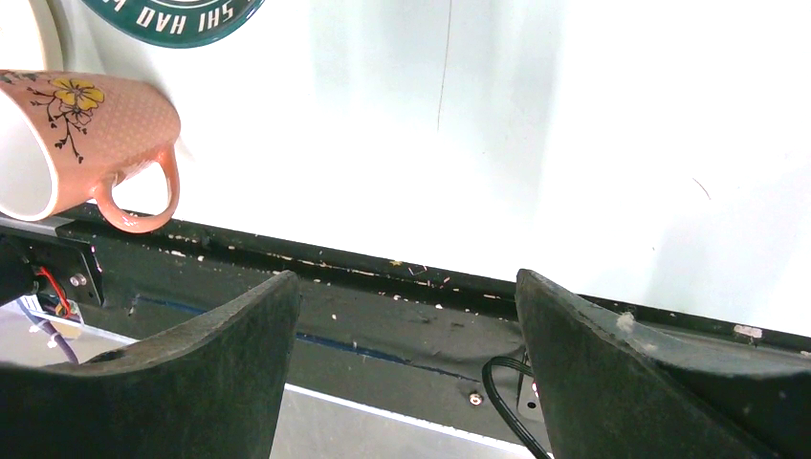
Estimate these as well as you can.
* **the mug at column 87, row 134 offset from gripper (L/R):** 18.2 cm left
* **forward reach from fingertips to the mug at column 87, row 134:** 10.7 cm
